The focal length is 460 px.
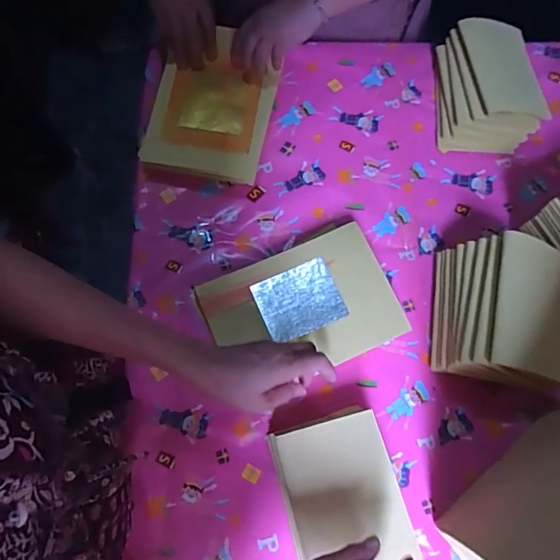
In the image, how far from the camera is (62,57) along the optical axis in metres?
1.749

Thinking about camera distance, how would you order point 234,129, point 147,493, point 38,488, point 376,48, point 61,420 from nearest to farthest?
point 38,488 < point 61,420 < point 147,493 < point 234,129 < point 376,48

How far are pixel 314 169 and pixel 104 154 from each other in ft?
3.614

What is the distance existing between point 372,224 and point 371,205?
0.094 ft

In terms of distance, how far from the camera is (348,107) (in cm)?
70.1

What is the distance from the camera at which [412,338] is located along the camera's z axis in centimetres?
61.5

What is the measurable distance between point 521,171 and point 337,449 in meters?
0.487

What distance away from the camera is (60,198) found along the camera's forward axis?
147.6 cm

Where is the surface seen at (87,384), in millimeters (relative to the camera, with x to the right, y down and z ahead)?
(-192, 104, 458)

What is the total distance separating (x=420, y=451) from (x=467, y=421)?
73 millimetres

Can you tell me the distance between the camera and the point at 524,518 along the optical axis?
438mm

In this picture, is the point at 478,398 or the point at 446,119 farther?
the point at 446,119

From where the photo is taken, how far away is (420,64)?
0.714m

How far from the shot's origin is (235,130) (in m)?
0.646

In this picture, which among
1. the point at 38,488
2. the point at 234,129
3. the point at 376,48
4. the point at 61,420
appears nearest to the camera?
the point at 38,488

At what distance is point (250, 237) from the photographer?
64.6cm

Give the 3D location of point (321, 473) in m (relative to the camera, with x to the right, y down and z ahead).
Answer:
(0.046, 0.214, 0.506)

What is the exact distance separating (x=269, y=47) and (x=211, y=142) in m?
0.151

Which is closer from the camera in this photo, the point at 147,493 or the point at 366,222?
the point at 147,493

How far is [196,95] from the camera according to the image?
664 millimetres

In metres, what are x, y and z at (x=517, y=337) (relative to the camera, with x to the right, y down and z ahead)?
(0.263, 0.063, 0.511)

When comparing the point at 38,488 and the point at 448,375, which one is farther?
the point at 448,375

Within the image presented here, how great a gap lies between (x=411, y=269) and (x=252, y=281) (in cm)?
22.6
